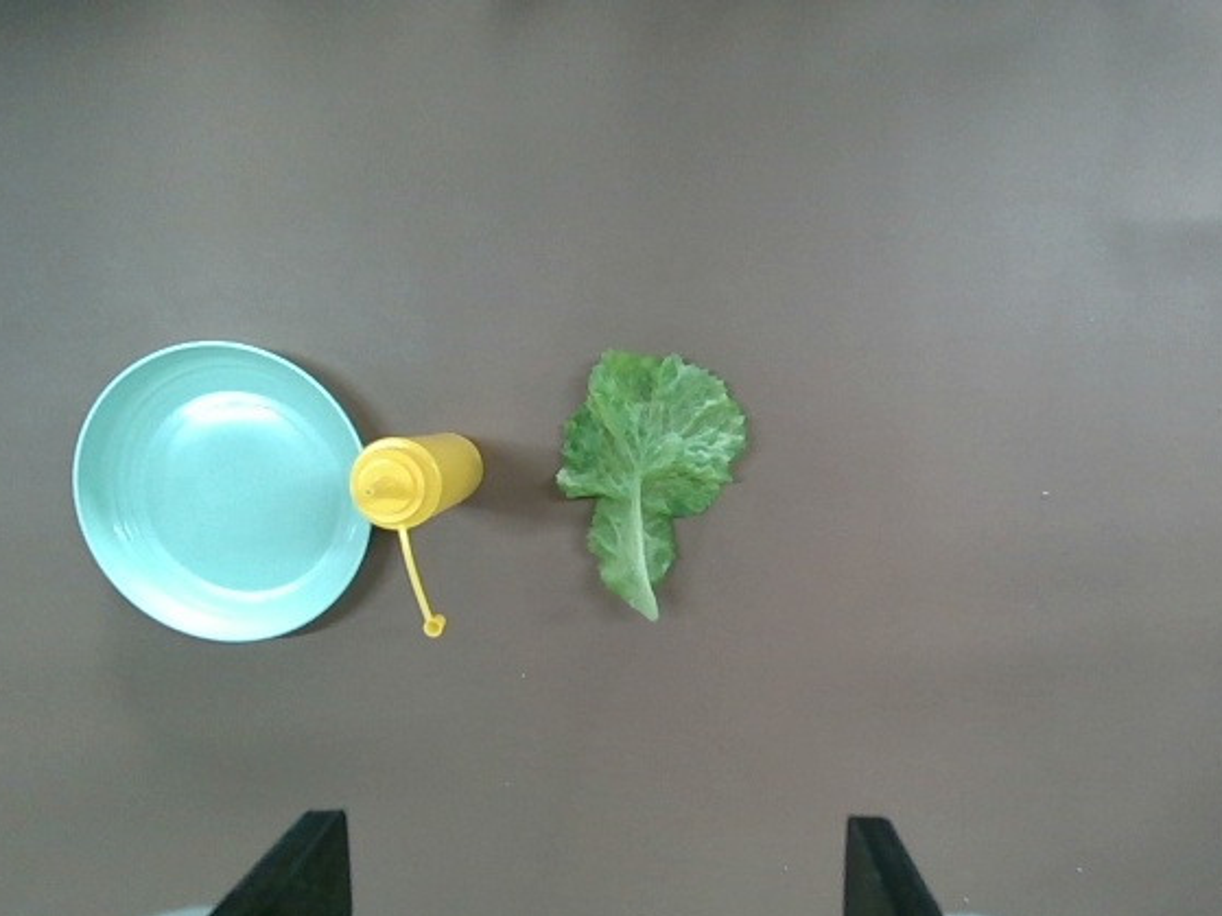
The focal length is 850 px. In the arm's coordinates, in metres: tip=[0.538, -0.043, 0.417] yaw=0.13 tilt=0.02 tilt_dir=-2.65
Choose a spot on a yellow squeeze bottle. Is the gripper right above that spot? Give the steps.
Yellow squeeze bottle: at (405, 479)
Spot straight below the gripper: (650, 543)
Offset right in the image ≈ -0.119 m
Offset up in the image ≈ 0.054 m
Image right, in the arm's axes = (cos(yaw), sin(yaw)) = (cos(0.13), sin(0.13)) = (0.992, 0.130)
Image up, in the arm's axes = (-sin(yaw), cos(yaw)) = (-0.130, 0.992)
Move = offset right · image right + offset up · image up = -0.119 · (0.992, 0.130) + 0.054 · (-0.130, 0.992) = (-0.125, 0.038) m
Goal = tip + move = (0.538, -0.043) + (-0.125, 0.038) = (0.413, -0.005) m
Distance to move = √((-0.125)² + 0.038²) = 0.131 m
Lined up (within 0.02 m)? 0.131 ≥ 0.02, so no
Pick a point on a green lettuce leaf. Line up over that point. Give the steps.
Green lettuce leaf: at (652, 442)
Spot straight below the gripper: (650, 543)
Offset right in the image ≈ 0.003 m
Offset up in the image ≈ 0.067 m
Image right, in the arm's axes = (cos(yaw), sin(yaw)) = (cos(0.13), sin(0.13)) = (0.992, 0.130)
Image up, in the arm's axes = (-sin(yaw), cos(yaw)) = (-0.130, 0.992)
Move = offset right · image right + offset up · image up = 0.003 · (0.992, 0.130) + 0.067 · (-0.130, 0.992) = (-0.006, 0.067) m
Goal = tip + move = (0.538, -0.043) + (-0.006, 0.067) = (0.532, 0.024) m
Distance to move = √((-0.006)² + 0.067²) = 0.067 m
Lined up already (within 0.02 m)? 0.067 ≥ 0.02, so no
